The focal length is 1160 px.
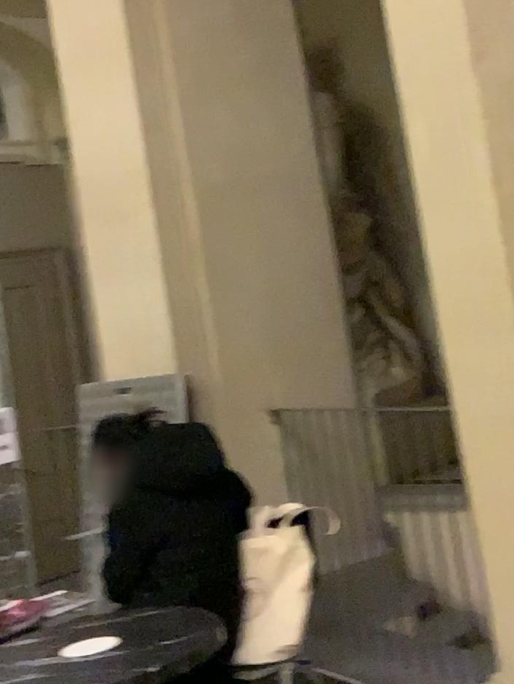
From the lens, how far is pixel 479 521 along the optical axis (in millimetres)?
3513

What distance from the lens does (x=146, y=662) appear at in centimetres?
276

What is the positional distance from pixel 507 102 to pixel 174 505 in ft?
4.98

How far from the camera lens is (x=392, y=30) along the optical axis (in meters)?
3.42

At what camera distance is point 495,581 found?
138 inches

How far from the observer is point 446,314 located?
342 cm

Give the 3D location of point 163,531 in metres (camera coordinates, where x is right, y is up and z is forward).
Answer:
(-0.27, -0.55, 3.49)

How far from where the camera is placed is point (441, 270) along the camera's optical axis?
341 centimetres

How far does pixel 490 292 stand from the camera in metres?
3.14

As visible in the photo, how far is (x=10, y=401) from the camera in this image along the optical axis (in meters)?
5.07

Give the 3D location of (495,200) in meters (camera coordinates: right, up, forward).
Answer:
(0.64, 0.38, 3.04)

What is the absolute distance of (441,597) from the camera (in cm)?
469

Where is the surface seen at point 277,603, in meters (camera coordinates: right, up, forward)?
(0.07, -0.78, 3.62)
